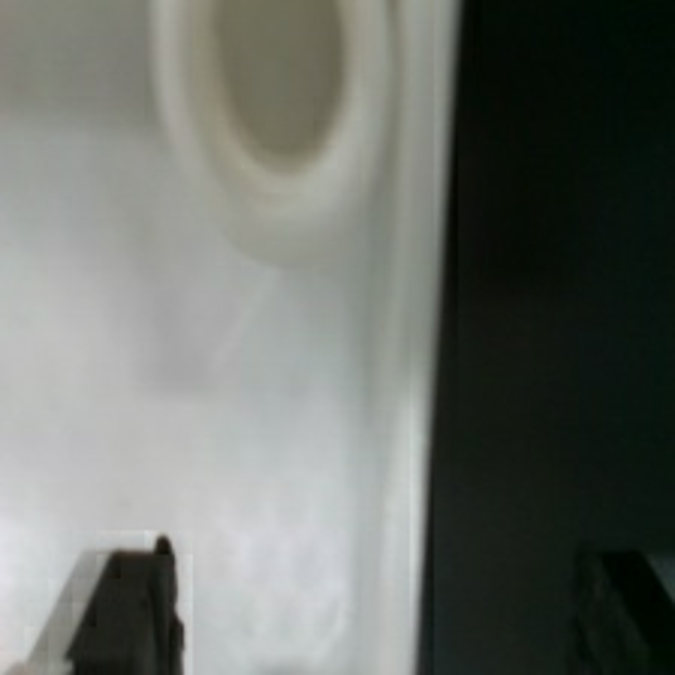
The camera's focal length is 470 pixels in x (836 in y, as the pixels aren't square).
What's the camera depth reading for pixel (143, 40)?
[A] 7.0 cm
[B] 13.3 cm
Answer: [B]
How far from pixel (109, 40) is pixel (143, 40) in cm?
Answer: 0.9 cm.
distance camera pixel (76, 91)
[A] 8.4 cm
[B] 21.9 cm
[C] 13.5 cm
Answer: [C]
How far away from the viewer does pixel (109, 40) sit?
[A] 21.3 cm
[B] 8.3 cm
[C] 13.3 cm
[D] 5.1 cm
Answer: [C]
